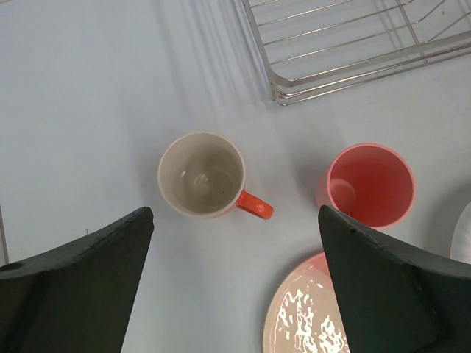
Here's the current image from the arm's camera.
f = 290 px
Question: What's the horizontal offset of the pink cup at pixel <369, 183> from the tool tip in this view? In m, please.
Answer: right by 0.148 m

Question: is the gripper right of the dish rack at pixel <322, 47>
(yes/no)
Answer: no

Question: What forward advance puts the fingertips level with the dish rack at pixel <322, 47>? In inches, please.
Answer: 12.0 in

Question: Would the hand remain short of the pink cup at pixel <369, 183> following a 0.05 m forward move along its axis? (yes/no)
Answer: yes

